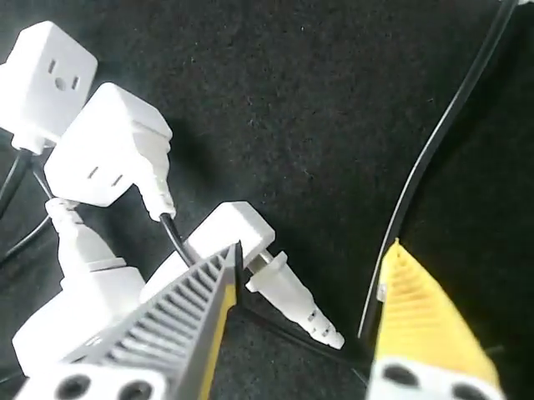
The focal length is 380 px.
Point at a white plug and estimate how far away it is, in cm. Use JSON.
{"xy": [113, 147], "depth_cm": 14.6}
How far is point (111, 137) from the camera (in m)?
0.145
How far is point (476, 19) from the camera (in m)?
0.147
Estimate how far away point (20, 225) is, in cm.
18.3
